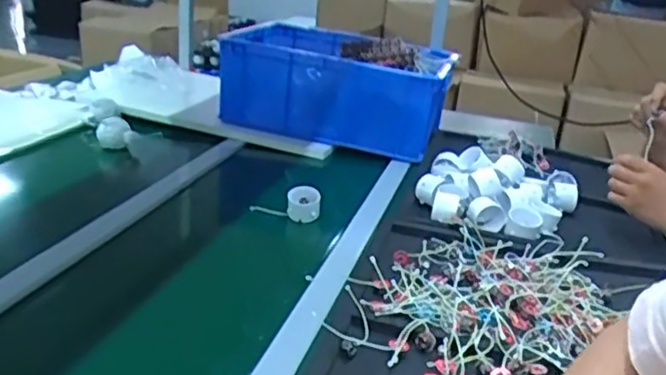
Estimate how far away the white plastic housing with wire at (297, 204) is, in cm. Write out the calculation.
Endpoints: (250, 206), (318, 218)
Actual size ≈ 11.1 cm
Apparent size = √((318 − 250)² + (218 − 206)²) = 69 px
Focal length ≈ 640 px
Depth = focal length × actual size ÷ apparent size = 640 × 11.1 ÷ 69 = 103.0 cm
